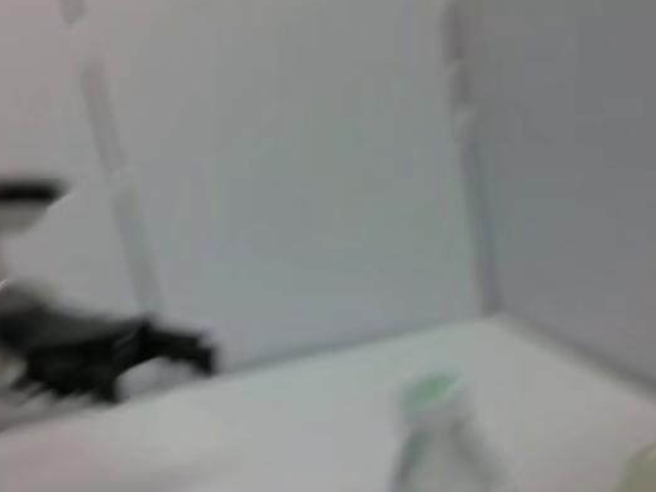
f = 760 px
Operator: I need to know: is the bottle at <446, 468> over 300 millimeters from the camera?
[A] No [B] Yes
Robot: [B]
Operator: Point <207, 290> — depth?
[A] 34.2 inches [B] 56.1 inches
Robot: [A]
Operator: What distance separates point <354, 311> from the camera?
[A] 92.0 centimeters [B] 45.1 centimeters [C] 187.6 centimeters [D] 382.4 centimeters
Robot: [A]
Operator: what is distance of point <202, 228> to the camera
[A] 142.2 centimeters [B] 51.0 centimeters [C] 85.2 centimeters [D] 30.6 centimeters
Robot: [C]
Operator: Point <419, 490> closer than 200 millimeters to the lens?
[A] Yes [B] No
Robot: [B]
